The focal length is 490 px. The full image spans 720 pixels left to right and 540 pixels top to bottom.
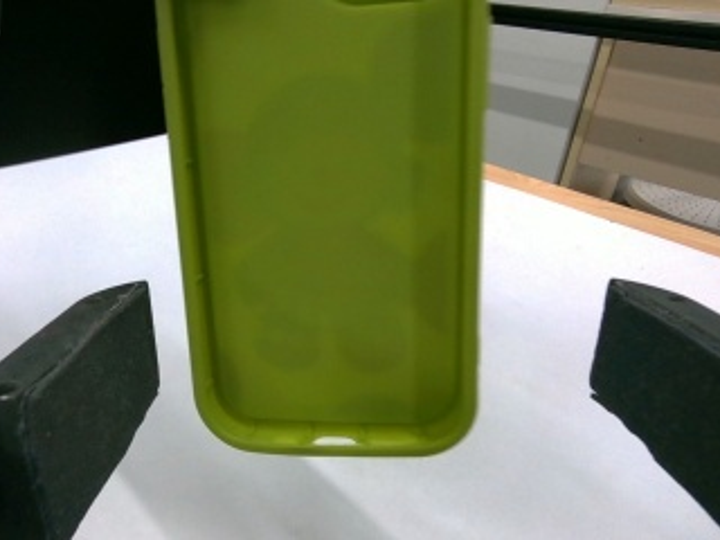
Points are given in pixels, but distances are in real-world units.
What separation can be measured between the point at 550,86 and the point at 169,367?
1.419 metres

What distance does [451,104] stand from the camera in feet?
0.393

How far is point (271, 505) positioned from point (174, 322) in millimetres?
118

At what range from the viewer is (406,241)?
12.8 centimetres

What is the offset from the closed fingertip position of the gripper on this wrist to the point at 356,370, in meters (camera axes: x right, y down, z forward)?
(-0.003, 0.020, 0.024)

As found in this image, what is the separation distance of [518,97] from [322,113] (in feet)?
4.825

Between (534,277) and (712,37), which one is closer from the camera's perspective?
(534,277)

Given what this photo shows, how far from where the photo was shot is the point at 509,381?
0.776 ft

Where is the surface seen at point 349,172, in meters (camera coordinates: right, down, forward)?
(-0.003, -0.025, 0.125)

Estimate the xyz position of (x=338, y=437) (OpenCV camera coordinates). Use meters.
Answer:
(-0.006, 0.047, 0.137)

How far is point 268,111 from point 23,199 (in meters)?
0.335

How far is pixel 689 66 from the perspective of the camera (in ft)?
3.869

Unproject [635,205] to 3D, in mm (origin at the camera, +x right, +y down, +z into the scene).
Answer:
(1005, -235, 1839)

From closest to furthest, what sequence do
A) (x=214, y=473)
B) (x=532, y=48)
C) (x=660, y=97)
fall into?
(x=214, y=473), (x=660, y=97), (x=532, y=48)

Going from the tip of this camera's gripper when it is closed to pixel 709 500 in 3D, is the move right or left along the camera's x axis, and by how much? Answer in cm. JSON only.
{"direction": "right", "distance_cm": 4.8}

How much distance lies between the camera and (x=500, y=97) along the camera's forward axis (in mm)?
1473

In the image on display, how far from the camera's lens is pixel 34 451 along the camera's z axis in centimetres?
5.8

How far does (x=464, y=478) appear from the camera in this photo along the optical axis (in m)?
0.189

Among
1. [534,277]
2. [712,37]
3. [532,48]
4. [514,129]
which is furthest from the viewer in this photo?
[514,129]

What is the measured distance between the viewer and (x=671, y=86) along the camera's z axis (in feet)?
3.996

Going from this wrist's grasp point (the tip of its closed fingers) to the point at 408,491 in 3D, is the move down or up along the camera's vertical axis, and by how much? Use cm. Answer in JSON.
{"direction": "down", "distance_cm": 7.4}

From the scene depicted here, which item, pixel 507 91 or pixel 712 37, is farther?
pixel 507 91

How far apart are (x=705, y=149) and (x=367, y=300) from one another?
4.610ft

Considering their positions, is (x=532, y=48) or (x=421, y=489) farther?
(x=532, y=48)

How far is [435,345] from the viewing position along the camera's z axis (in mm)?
134

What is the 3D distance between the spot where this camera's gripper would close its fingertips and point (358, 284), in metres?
0.020

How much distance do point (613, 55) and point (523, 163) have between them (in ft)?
1.176
